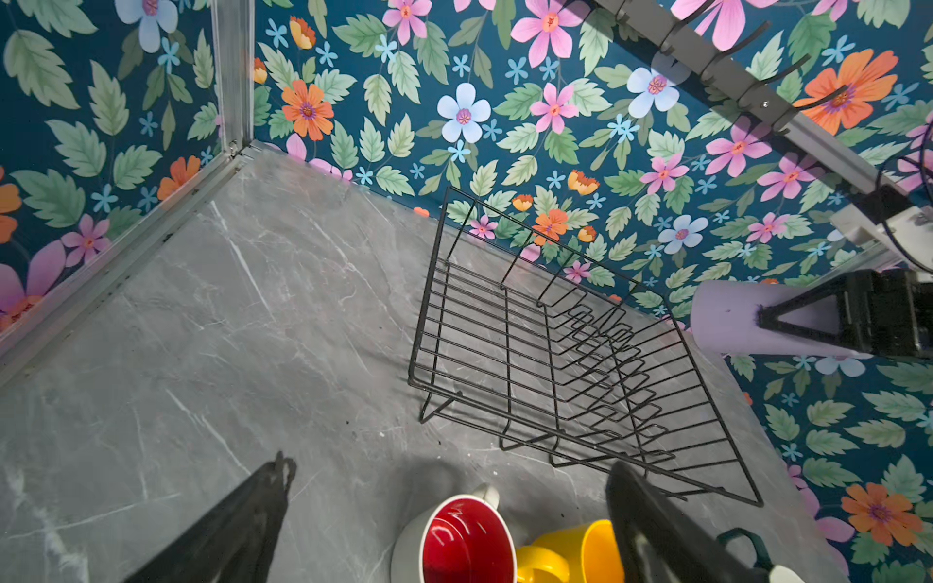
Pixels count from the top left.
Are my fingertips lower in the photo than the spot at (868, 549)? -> no
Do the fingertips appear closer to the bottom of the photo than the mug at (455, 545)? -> no
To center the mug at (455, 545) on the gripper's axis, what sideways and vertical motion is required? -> 1.0 cm to the right / 25.8 cm down
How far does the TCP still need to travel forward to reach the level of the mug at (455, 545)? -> 12.0 cm
